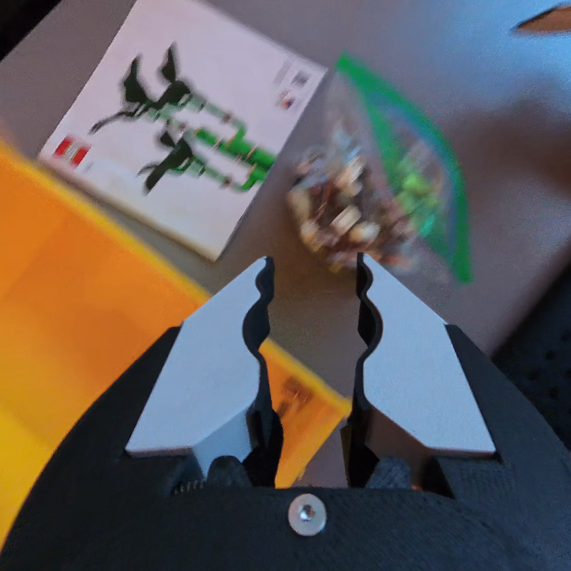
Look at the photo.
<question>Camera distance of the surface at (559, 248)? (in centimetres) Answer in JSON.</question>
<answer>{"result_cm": 27.6}</answer>
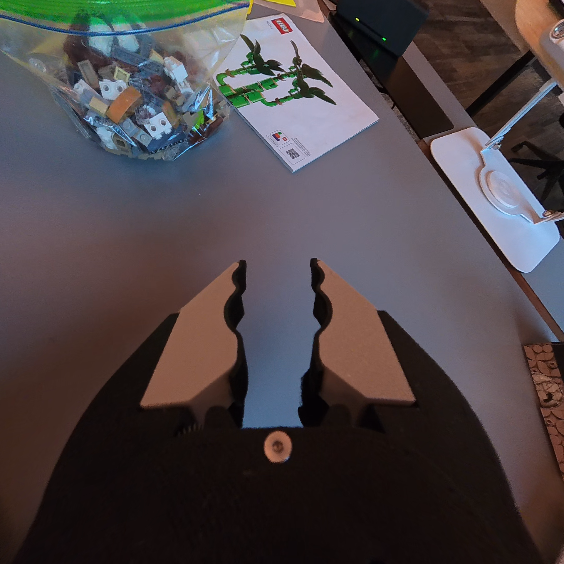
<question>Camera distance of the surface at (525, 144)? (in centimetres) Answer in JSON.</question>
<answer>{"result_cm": 192.7}</answer>
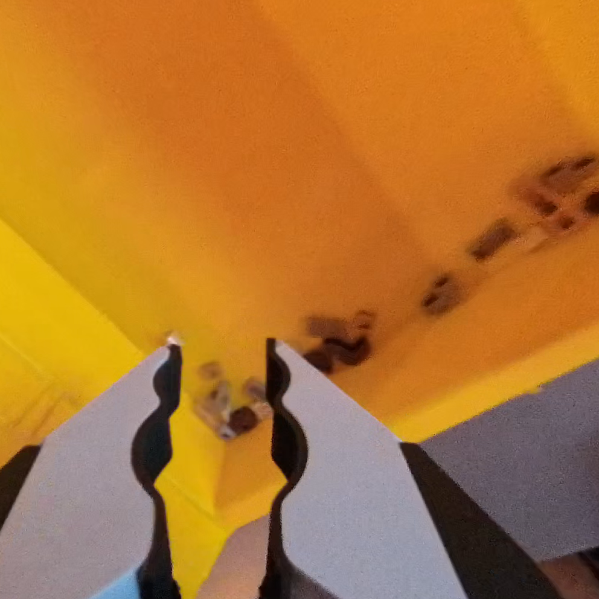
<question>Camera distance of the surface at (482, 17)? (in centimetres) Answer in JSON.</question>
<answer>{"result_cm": 17.6}</answer>
